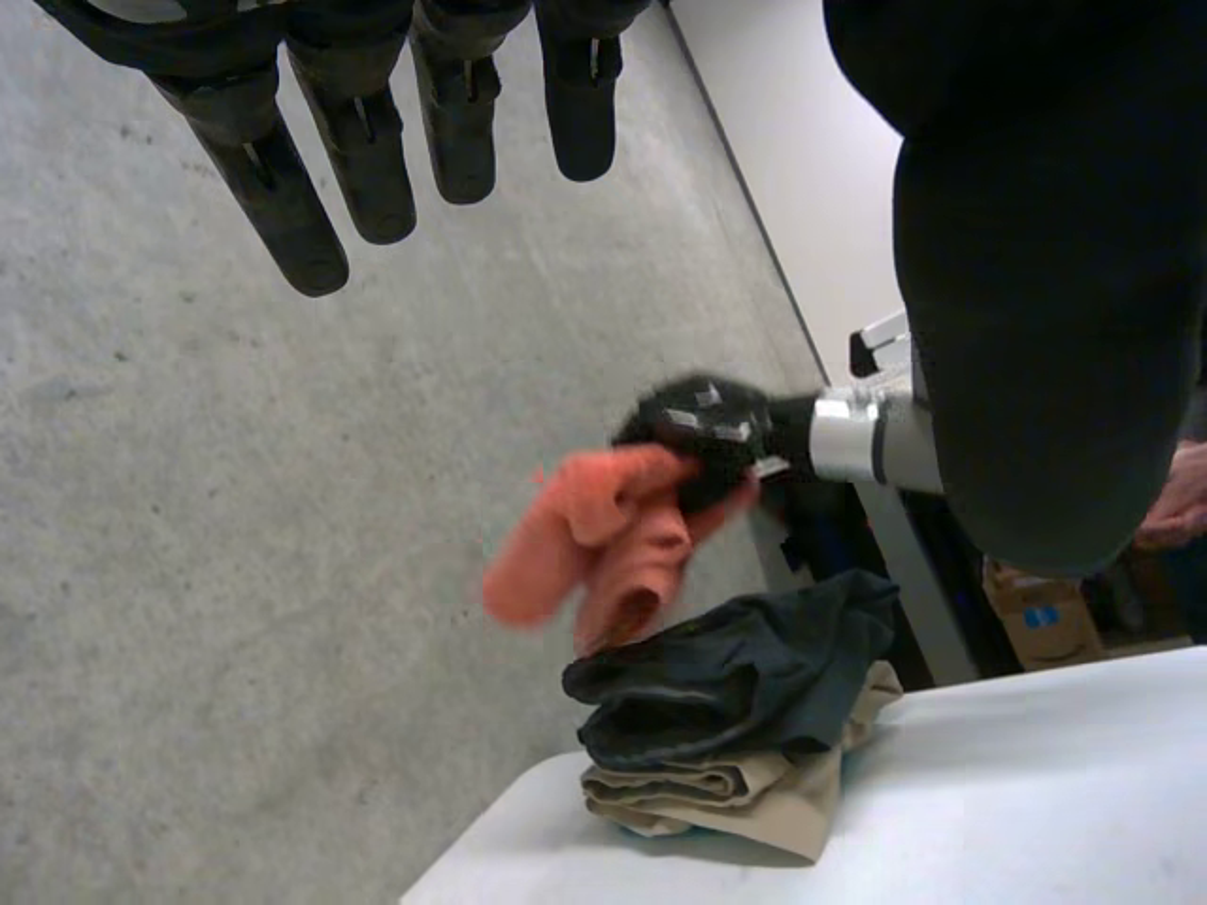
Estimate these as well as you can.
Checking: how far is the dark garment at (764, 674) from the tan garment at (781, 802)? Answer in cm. Roughly 10.0 centimetres in a straight line.
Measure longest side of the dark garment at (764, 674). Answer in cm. It's 25.5 centimetres long.
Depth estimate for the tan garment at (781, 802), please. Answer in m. That's 0.534 metres.
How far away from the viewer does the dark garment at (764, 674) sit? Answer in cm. Its depth is about 52.1 centimetres.
